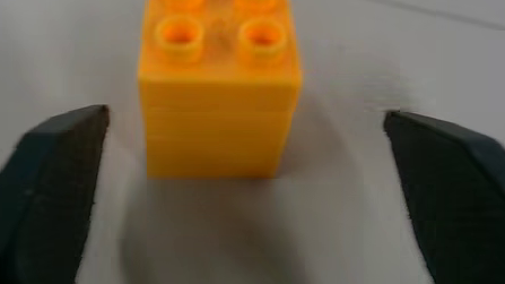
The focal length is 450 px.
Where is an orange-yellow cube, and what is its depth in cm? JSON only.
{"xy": [220, 77], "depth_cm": 9.0}
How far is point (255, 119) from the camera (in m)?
0.098
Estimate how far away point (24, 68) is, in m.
0.135
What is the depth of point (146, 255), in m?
0.103
